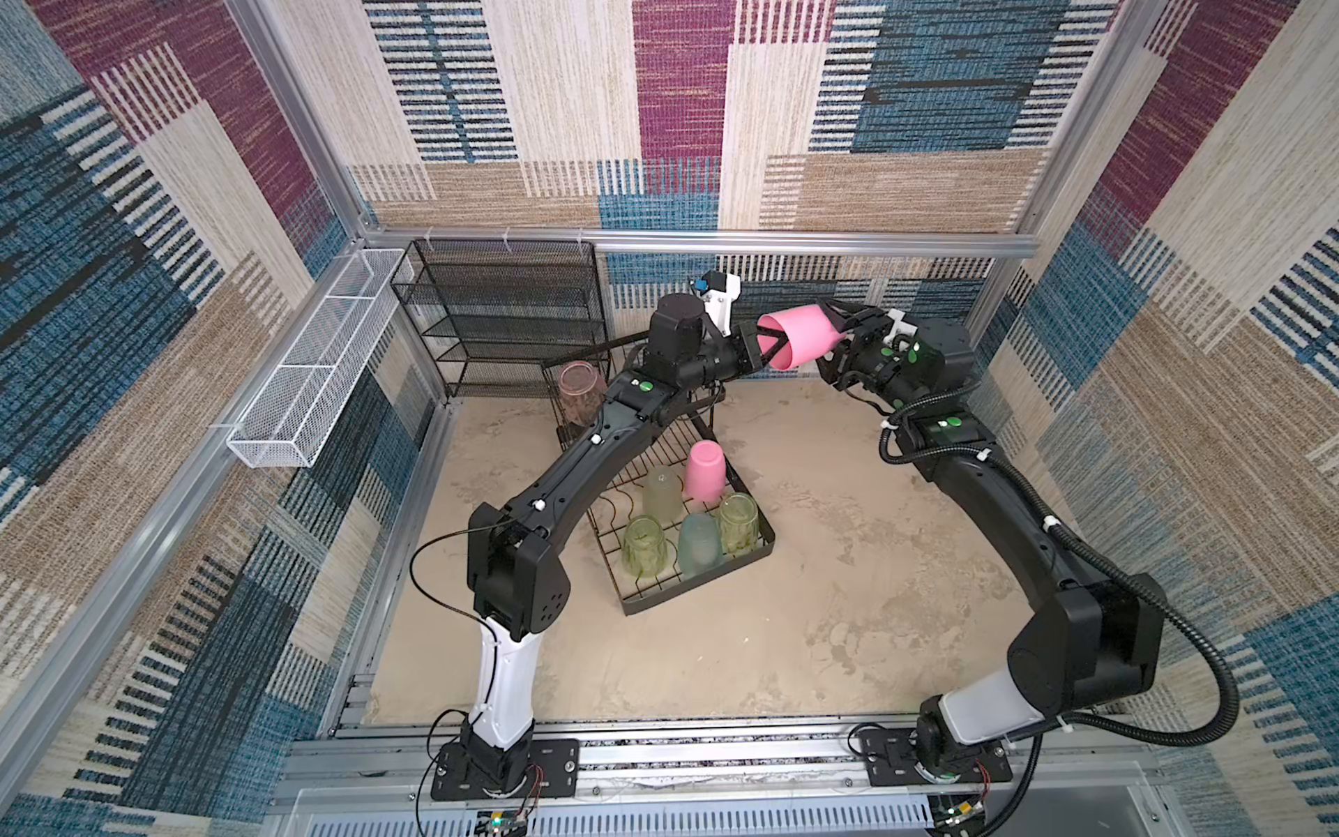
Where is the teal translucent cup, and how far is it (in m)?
(700, 539), 0.855 m
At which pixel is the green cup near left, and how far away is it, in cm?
(645, 547), 88.6 cm
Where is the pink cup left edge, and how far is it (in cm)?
(706, 458), 94.5 cm
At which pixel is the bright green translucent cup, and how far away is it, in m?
(738, 518), 0.893 m
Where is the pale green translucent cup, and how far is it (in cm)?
(663, 485), 92.7 cm
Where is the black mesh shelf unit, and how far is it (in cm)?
(482, 311), 111.4 cm
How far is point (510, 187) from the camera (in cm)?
90.2
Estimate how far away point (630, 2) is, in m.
0.70
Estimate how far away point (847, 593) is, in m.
0.91
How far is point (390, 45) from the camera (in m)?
0.74
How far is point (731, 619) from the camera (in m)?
0.89
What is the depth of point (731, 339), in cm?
70.5
